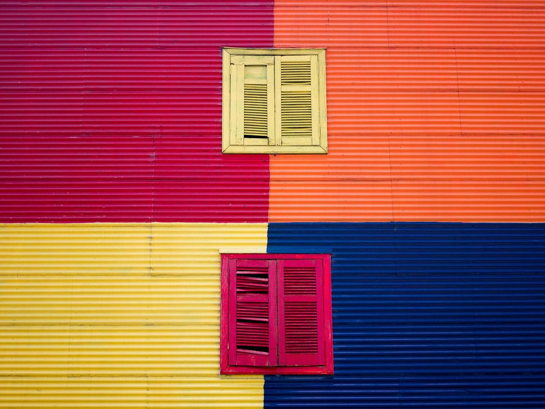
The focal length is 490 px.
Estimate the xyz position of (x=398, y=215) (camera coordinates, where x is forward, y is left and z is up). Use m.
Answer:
(6.04, -1.56, -0.14)

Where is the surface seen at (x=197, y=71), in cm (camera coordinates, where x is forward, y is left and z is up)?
(631, 96, 170)

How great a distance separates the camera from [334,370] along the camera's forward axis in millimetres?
5695

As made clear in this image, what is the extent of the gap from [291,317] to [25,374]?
314cm

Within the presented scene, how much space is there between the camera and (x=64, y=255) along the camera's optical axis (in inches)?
234

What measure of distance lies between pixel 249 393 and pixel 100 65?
4451mm

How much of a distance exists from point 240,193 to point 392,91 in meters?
2.35

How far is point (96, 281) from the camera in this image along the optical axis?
5874 millimetres

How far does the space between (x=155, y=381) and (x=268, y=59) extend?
164 inches

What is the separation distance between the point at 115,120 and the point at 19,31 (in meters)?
1.77

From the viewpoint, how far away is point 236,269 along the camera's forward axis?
584 cm

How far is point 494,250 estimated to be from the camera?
5986mm

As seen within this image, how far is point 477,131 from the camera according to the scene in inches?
245

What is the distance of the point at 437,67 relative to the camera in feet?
20.8

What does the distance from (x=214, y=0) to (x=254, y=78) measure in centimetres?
122

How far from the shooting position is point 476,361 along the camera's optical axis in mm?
5748

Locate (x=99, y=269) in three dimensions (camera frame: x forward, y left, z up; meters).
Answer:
(5.90, 2.07, -0.78)

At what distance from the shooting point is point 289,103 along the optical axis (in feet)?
20.4
